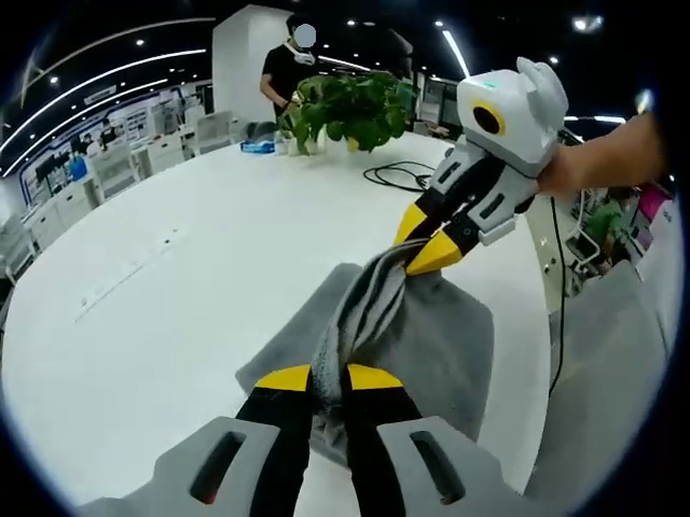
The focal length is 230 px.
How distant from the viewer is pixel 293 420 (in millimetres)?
63

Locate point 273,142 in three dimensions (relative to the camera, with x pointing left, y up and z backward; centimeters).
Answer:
(22.7, 42.0, -70.0)

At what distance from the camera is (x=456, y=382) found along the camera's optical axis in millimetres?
155

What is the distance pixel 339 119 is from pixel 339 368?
590 mm

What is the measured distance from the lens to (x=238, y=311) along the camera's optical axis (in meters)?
0.232

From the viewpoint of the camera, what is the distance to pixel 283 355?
0.604ft

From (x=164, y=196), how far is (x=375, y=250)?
22.49 inches

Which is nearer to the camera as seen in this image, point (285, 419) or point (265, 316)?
point (285, 419)

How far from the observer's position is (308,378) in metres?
0.094

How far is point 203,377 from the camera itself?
0.169m

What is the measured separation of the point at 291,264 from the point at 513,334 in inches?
12.12

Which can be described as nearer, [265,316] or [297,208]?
[265,316]

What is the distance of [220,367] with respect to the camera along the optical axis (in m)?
0.180

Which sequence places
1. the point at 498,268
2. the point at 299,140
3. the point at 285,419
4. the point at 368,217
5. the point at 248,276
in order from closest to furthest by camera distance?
the point at 285,419
the point at 248,276
the point at 498,268
the point at 368,217
the point at 299,140

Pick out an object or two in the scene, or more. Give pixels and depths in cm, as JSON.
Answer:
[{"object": "leafy potted plant", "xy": [350, 107], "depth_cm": 48.7}, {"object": "person", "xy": [283, 69], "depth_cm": 105.4}, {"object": "big white table", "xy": [183, 280], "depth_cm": 25.9}]

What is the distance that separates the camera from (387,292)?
0.166 m

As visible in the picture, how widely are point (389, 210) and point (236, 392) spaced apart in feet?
1.274

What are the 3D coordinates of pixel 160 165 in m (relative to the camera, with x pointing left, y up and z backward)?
(1.839, 1.008, -1.664)
